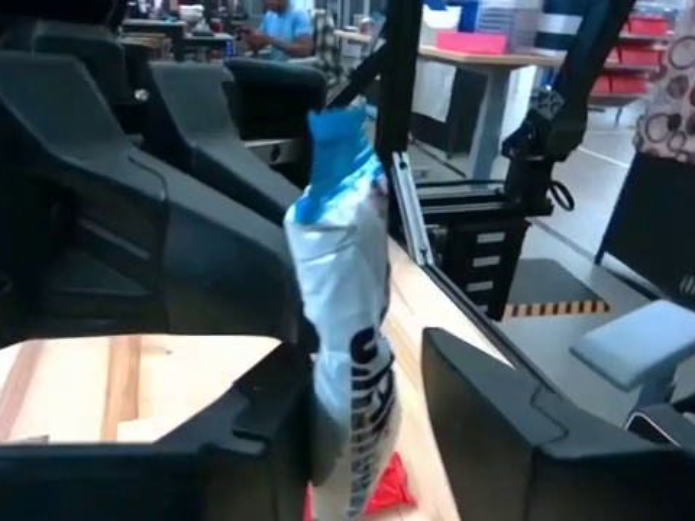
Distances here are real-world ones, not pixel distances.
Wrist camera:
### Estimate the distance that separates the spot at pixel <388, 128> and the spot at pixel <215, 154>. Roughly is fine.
526 mm

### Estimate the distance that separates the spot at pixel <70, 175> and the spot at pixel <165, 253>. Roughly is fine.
22 mm

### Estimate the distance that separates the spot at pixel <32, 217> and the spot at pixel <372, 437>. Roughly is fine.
79 mm

